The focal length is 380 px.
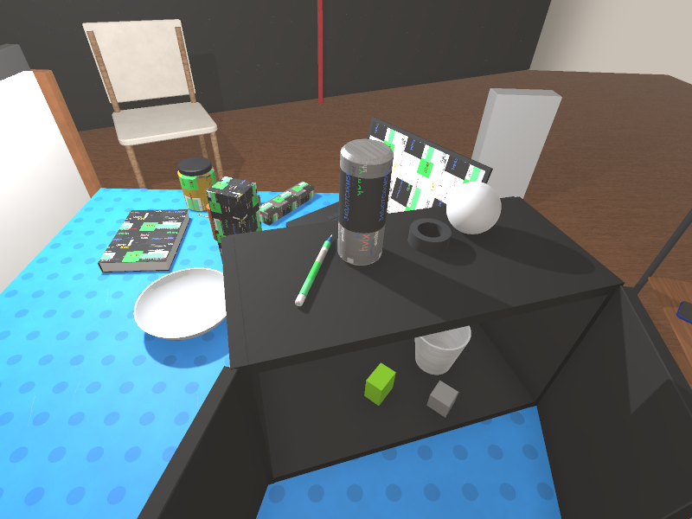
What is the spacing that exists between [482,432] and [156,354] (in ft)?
1.80

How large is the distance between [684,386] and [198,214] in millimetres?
970

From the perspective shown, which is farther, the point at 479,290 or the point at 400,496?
the point at 400,496

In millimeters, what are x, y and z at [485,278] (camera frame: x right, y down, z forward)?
(160, 21, 434)

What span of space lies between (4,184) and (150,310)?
1.524ft

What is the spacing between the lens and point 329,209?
100.6 centimetres

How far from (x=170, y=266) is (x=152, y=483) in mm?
450

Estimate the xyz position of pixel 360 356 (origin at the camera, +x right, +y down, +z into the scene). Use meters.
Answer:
(0.024, 0.167, 0.649)

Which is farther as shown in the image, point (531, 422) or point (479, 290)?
point (531, 422)

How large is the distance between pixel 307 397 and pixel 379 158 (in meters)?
0.40

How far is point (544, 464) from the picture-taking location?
1.766 feet

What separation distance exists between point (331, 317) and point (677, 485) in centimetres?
32.6

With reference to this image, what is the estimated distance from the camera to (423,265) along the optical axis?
446 millimetres

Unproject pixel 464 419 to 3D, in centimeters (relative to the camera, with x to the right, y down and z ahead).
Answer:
(17.9, 24.1, 56.9)

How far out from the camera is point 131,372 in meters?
0.63

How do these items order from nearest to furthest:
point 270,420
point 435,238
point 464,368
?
point 435,238 < point 270,420 < point 464,368

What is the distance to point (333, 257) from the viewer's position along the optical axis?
1.485 ft

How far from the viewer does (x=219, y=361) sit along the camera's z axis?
650 millimetres

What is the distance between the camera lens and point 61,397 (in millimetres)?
590

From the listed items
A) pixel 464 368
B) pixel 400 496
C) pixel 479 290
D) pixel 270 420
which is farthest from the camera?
pixel 464 368

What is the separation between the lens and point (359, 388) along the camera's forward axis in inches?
23.72

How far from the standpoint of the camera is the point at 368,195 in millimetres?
378
